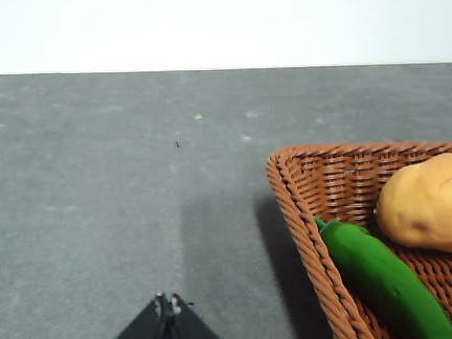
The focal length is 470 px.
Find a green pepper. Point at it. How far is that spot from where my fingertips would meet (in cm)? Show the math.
Where the fingertips would meet: at (170, 328), depth ≈ 12.3 cm
Green pepper: at (399, 298), depth ≈ 25.3 cm
Forward = object depth - fingertip depth = 25.3 - 12.3 = 13.0 cm
Right of the fingertips ≈ 12.2 cm
Down from the fingertips ≈ 1.5 cm
Straight-line distance = sqrt(forward^2 + right^2 + down^2) = sqrt(13.0^2 + 12.2^2 + 1.5^2) = 17.9 cm
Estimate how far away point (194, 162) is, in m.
0.48
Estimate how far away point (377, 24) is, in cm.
73.6
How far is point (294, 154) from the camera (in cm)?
35.1
